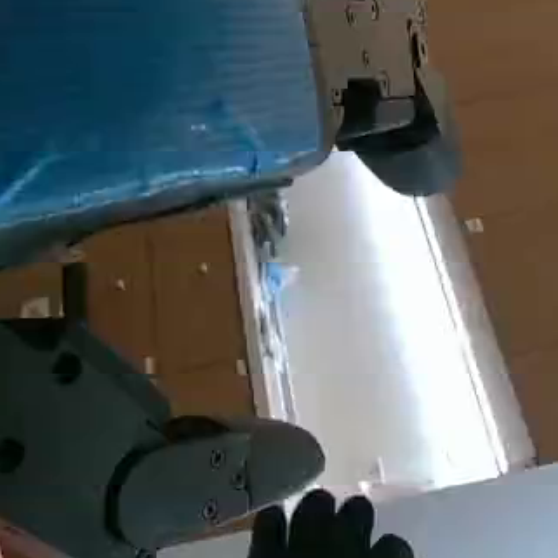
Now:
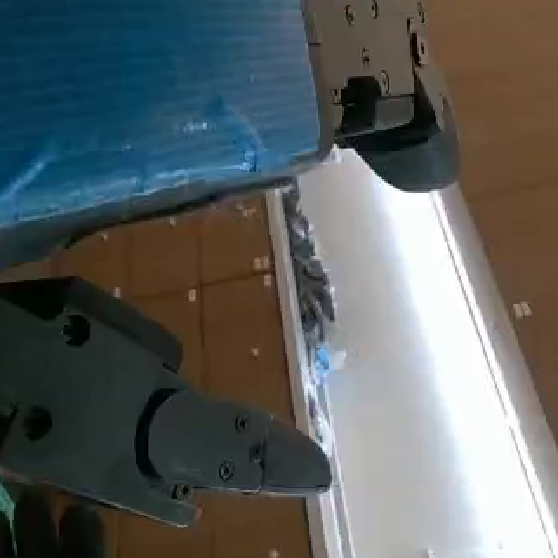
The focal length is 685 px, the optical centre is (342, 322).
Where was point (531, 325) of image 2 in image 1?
[482, 241]
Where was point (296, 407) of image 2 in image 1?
[246, 325]
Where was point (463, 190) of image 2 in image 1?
hidden
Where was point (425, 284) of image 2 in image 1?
[378, 199]
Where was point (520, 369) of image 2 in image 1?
[471, 286]
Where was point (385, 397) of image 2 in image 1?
[336, 314]
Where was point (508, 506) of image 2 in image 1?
[456, 420]
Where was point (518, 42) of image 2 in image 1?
out of view
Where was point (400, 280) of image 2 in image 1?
[353, 195]
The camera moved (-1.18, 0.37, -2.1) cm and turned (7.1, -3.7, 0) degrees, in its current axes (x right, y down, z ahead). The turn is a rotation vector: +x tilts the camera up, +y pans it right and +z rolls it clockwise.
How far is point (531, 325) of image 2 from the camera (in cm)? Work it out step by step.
Match in image 1: (482, 241)
Lens distortion: small
With the camera's turn undone = (482, 241) rotated by (-7.1, 3.7, 0) degrees = (528, 326)
Disparity in x = 528 - 531 = -3 px, too small to triangulate
Estimated depth ≈ 190.7 cm
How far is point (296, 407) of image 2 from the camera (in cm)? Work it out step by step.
Match in image 1: (246, 325)
Lens distortion: small
With the camera's turn undone = (246, 325) rotated by (-7.1, 3.7, 0) degrees = (290, 410)
Disparity in x = 290 - 296 = -6 px, too small to triangulate
Estimated depth ≈ 184.2 cm
